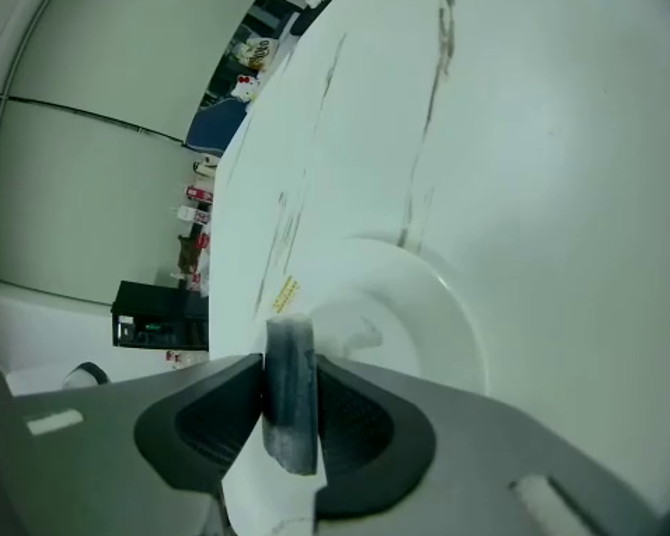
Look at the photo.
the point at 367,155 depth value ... 0.141 metres.
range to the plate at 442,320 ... 0.102 metres.
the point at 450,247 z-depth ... 0.103 metres.
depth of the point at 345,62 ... 0.166 metres.
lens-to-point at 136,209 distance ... 1.377 metres.
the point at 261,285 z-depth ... 0.209 metres.
